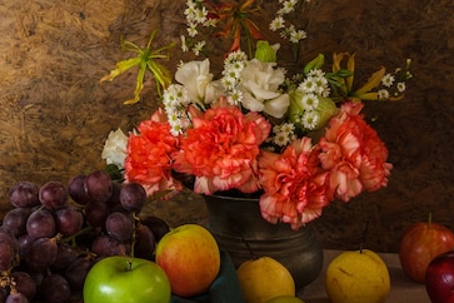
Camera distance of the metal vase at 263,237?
122.0 cm
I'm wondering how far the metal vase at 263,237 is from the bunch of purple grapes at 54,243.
22.4 cm
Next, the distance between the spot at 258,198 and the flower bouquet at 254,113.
8.6 cm
